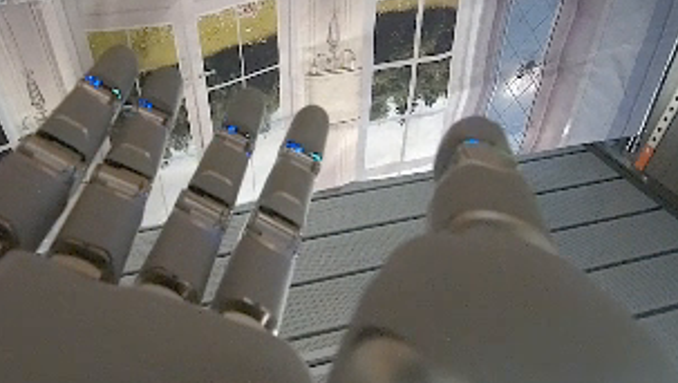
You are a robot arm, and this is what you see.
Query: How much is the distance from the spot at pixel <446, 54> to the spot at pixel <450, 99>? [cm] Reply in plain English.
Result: Roughly 10.5 centimetres.
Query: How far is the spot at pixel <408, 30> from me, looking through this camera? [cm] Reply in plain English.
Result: Depth: 99.4 centimetres.
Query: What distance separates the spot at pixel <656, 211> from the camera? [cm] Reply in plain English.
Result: 204.2 centimetres, roughly.
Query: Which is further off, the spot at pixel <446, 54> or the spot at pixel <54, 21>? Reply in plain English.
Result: That would be the spot at pixel <446, 54>.
